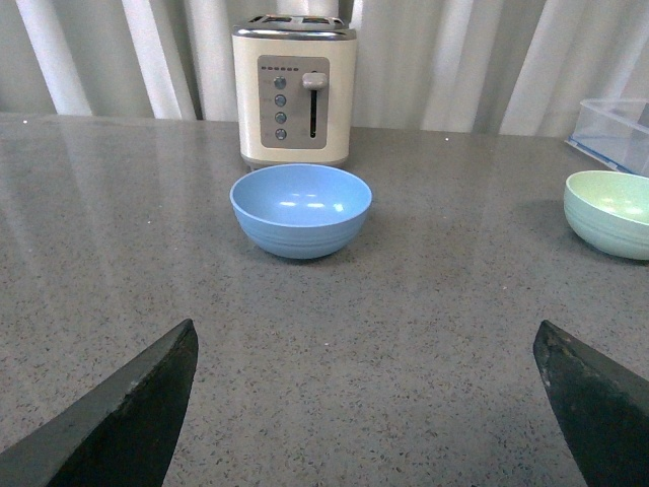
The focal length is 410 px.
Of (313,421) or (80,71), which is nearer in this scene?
(313,421)

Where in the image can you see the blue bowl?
(301, 210)

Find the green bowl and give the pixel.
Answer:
(610, 212)

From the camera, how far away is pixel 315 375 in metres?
0.276

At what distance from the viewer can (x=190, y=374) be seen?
0.095m

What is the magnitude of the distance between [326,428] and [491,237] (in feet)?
1.004

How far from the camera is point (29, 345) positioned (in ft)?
0.961

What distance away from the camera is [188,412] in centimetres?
24.8

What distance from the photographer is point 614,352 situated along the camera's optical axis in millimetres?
302

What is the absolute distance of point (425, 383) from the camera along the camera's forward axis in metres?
0.272

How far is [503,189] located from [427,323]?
0.329 metres

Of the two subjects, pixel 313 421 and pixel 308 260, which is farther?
pixel 308 260

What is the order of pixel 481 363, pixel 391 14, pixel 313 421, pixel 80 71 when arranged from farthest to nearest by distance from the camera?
pixel 80 71
pixel 391 14
pixel 481 363
pixel 313 421

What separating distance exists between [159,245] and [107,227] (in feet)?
0.242

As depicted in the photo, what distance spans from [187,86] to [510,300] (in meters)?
0.699

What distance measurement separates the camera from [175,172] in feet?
1.883

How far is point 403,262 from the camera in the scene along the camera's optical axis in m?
0.406

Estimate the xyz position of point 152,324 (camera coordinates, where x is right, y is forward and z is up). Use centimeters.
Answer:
(-13.5, 31.7, -5.9)

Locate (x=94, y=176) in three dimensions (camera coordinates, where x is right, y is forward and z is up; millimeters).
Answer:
(-316, 554, 101)
